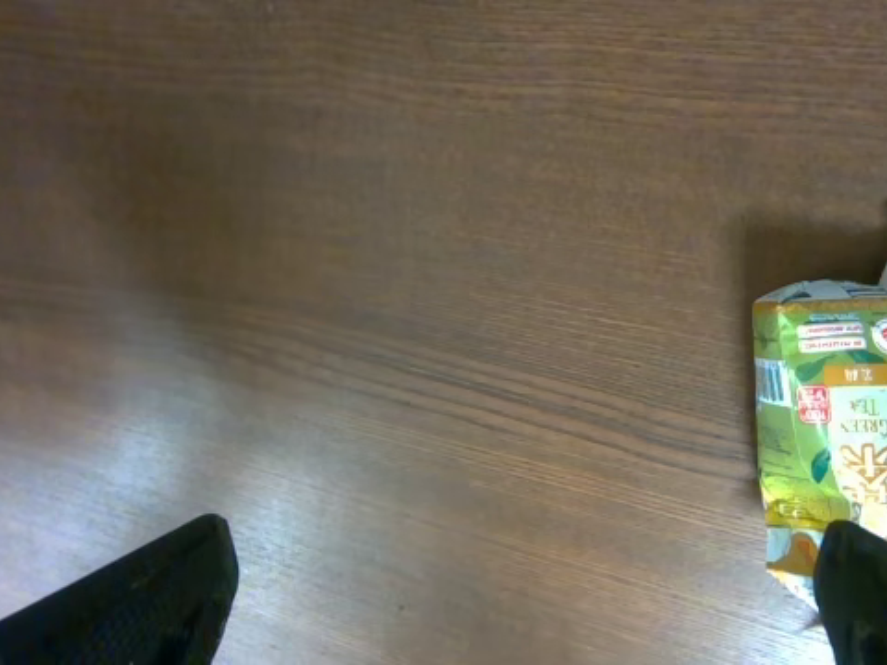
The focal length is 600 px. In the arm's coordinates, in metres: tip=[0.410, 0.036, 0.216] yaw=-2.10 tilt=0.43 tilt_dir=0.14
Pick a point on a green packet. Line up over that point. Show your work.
Green packet: at (834, 333)
Going straight down, the gripper lands at: (646, 358)
Error right in the picture ≈ 0.078 m
Error up in the picture ≈ 0.020 m
Picture right, in the arm's axes = (cos(yaw), sin(yaw)) = (cos(-2.10), sin(-2.10)) = (-0.505, -0.863)
Picture up, in the arm's axes = (-sin(yaw), cos(yaw)) = (0.863, -0.505)
Move = error right × picture right + error up × picture up = 0.078 × (-0.505, -0.863) + 0.020 × (0.863, -0.505) = (-0.022, -0.077) m
Target = tip + move = (0.410, 0.036) + (-0.022, -0.077) = (0.388, -0.041) m
Distance to move = √((-0.022)² + (-0.077)²) = 0.080 m
Lined up before moving (within 0.02 m)? 0.080 ≥ 0.02, so no
